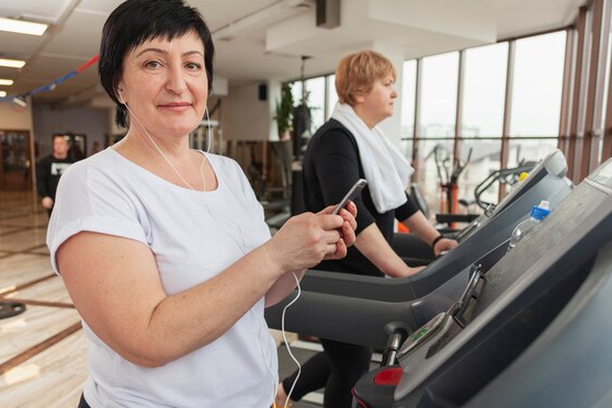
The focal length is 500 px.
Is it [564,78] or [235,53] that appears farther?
[235,53]

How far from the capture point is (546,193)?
4.01 feet

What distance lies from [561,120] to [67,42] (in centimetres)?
719

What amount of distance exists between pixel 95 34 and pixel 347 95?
256 inches

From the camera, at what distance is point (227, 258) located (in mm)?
827

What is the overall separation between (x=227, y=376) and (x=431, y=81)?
8.15m

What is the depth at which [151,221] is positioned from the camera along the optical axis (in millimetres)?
783

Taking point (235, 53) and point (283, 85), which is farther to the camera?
point (283, 85)

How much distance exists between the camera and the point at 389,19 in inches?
210

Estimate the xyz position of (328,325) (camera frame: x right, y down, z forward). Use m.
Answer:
(0.06, 0.31, 1.27)

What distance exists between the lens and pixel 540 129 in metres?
7.00

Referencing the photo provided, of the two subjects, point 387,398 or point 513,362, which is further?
point 387,398

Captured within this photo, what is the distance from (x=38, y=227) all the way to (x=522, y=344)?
27.8ft

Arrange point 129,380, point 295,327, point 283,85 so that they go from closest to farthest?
1. point 129,380
2. point 295,327
3. point 283,85

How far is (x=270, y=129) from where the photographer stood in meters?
11.6

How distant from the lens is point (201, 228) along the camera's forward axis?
32.5 inches

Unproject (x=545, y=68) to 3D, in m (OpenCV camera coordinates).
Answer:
(3.31, -1.87, 6.95)

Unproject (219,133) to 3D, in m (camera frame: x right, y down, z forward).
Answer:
(-1.73, -1.42, 9.96)

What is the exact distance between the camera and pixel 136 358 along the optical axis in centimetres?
70

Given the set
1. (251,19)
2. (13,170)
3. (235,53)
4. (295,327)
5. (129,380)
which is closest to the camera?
(129,380)

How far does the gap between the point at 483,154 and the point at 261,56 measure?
13.4ft

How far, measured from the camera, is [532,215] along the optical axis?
100 centimetres

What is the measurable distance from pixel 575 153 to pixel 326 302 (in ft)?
20.3
